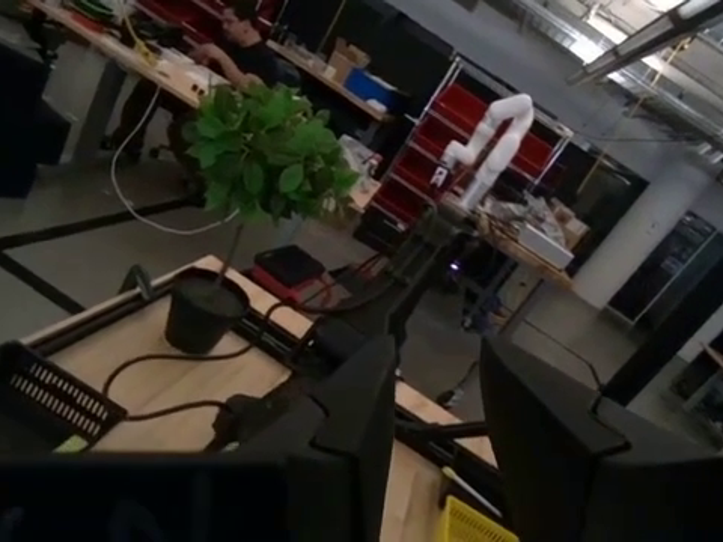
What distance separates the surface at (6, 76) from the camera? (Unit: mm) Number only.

1936

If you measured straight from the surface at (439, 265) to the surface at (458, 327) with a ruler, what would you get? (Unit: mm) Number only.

3253

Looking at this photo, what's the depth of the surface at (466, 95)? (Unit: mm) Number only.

3878

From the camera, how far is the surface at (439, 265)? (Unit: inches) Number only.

23.9

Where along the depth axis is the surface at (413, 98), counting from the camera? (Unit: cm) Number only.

414.8

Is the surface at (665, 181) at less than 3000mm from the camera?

No.

